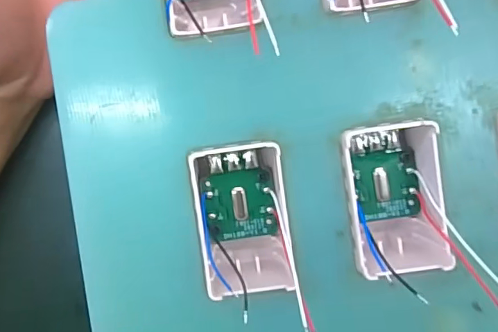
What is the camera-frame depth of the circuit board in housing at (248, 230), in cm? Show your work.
Opposite edges: (233, 144), (253, 293)
True size parallel to the image plane ≈ 3.2 cm
Size in pixels = √((253 − 233)² + (293 − 144)²) = 150 px
Focal length ≈ 450 px
Depth = focal length × true size / size in pixels = 450 × 3.2 / 150 = 9.6 cm
